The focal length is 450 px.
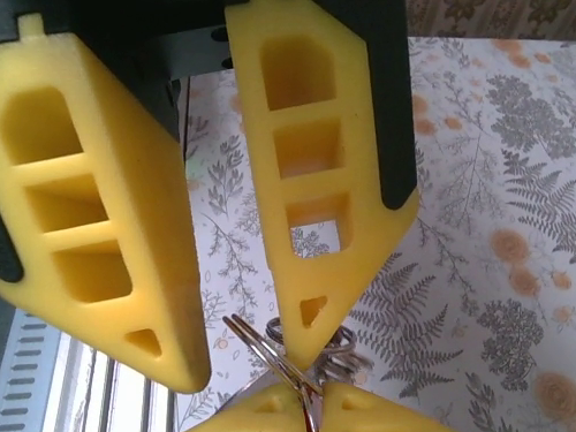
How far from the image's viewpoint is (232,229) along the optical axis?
0.433m

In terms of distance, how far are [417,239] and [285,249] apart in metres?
0.385

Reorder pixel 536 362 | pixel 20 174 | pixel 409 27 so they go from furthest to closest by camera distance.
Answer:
pixel 409 27, pixel 536 362, pixel 20 174

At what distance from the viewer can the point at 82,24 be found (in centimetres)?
7.1

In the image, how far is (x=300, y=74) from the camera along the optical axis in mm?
75

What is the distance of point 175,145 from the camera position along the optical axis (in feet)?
0.388

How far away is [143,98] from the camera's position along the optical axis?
9.7 centimetres

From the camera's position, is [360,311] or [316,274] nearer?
[316,274]

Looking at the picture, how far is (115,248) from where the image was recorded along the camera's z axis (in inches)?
3.17

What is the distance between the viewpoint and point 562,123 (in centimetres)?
55.7

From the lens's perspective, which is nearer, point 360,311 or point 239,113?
point 360,311

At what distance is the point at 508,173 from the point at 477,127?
0.248 ft

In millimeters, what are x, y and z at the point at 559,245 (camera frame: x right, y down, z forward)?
(276, 30, 444)

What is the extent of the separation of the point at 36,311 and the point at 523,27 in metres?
0.847

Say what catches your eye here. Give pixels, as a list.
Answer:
- keyring (279, 356)

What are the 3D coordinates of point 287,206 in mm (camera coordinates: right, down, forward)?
(0, -1, 74)

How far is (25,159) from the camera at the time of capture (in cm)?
7.2

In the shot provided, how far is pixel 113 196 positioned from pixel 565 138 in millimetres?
602
